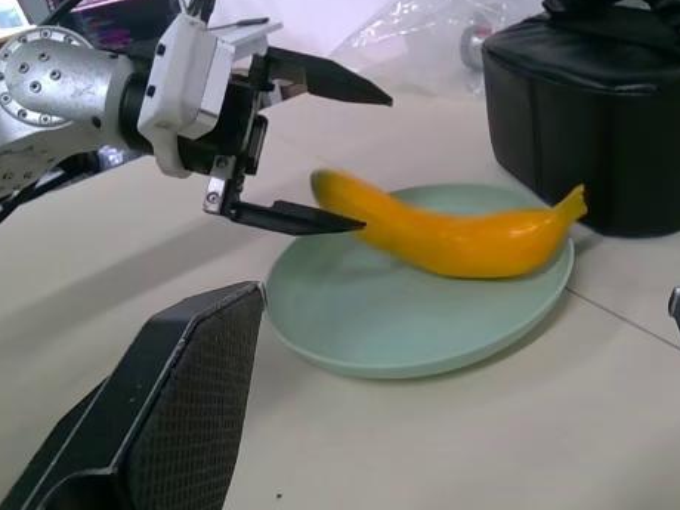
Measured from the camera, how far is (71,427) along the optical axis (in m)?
0.06

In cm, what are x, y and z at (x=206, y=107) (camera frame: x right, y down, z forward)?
(-5.9, -6.6, 26.7)

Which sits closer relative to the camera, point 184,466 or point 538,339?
point 184,466

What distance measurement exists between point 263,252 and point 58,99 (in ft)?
0.62

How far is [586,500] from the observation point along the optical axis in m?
0.21

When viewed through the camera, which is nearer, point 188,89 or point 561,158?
point 188,89

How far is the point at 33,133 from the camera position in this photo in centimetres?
31.0

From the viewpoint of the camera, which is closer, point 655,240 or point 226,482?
point 226,482

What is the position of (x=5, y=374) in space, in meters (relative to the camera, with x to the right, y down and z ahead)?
(-0.227, 0.082, 0.409)

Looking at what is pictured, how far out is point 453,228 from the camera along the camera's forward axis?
343 millimetres

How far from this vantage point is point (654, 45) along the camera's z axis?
0.33 meters

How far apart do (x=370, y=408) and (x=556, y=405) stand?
9.0cm

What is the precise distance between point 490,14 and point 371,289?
0.39 m

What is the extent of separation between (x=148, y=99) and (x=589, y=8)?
1.010 ft

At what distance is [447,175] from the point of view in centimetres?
50.3

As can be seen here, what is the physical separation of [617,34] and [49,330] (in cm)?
44.3

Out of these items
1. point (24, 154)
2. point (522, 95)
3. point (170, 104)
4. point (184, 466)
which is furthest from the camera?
point (522, 95)

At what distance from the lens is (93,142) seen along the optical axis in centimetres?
32.8

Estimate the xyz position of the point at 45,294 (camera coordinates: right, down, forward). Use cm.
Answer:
(-23.9, 3.3, 49.0)

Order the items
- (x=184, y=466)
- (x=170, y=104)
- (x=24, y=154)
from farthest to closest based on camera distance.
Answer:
(x=24, y=154), (x=170, y=104), (x=184, y=466)

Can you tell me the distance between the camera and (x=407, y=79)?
2.364 feet

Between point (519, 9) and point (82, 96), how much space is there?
0.45 meters

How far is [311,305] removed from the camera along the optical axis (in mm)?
369
